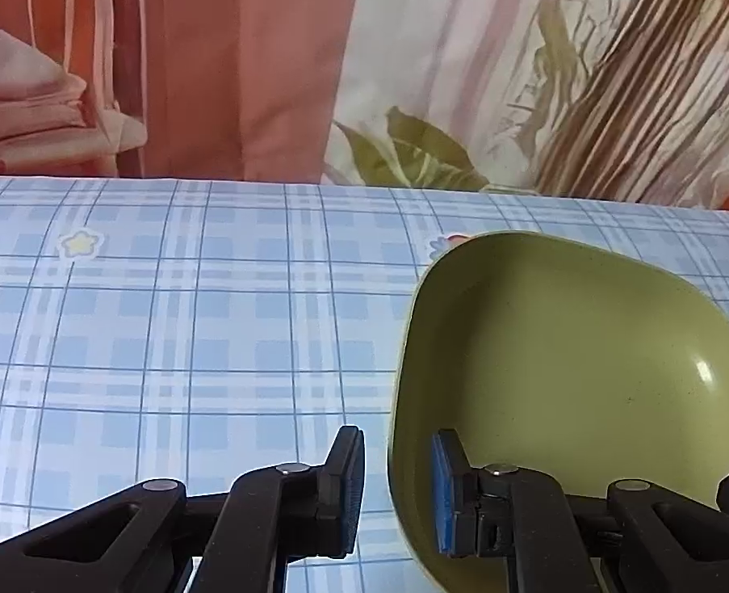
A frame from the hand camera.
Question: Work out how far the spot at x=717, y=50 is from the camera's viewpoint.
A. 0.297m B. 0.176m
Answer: A.

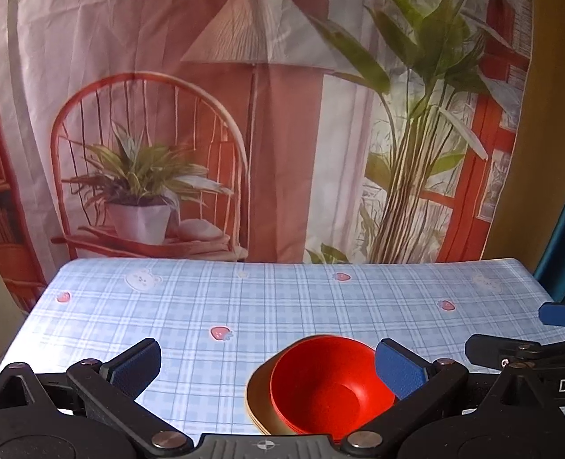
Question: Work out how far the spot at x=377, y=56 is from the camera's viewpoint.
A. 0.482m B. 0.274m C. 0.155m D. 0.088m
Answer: A.

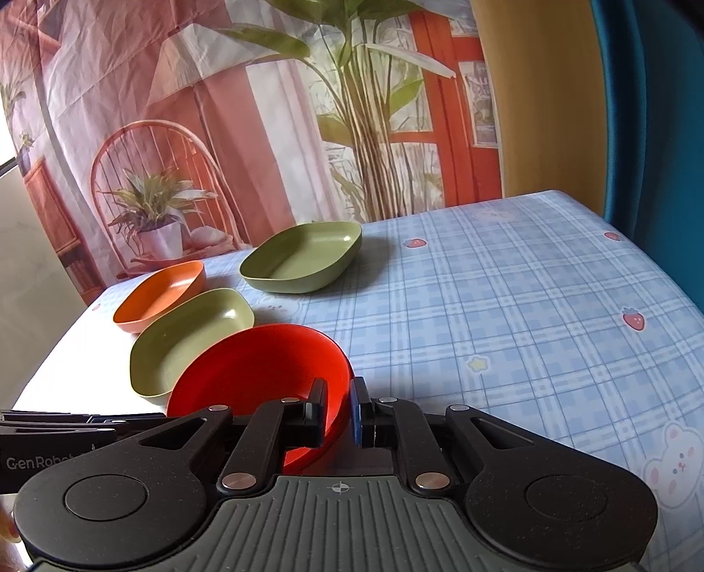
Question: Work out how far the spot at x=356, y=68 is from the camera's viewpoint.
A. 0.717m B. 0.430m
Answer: B.

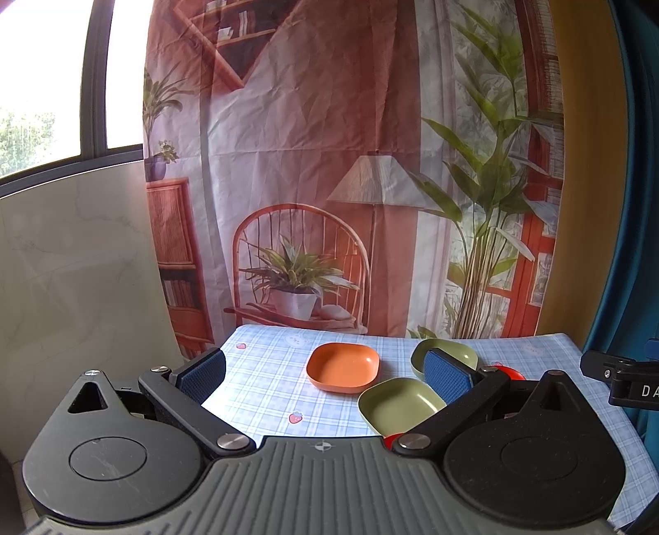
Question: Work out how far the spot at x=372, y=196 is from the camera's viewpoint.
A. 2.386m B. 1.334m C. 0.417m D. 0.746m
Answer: D.

